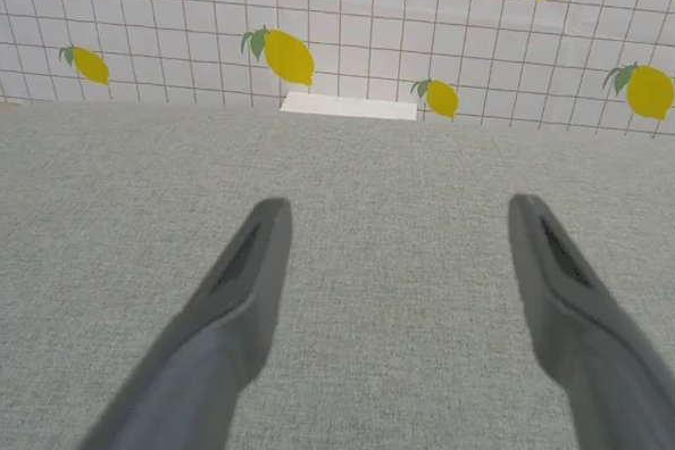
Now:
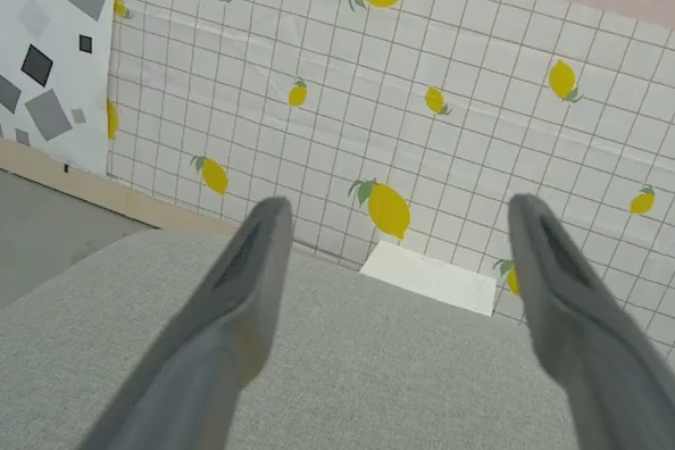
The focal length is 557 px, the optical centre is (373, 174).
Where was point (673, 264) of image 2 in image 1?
[586, 44]
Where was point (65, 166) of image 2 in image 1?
out of view
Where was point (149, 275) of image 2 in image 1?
out of view
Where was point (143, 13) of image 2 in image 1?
out of view
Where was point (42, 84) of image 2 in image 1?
out of view
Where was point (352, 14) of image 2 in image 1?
out of view
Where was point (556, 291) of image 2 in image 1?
on the gripper
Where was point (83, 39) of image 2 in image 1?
out of view
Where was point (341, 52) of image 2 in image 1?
out of view
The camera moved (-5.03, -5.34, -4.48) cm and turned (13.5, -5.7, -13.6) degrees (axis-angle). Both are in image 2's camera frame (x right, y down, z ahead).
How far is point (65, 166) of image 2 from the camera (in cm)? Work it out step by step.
In image 1: out of view, so can't triangulate
Depth ≈ 113.4 cm
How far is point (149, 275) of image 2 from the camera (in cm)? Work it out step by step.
In image 1: out of view, so can't triangulate
Depth ≈ 41.8 cm
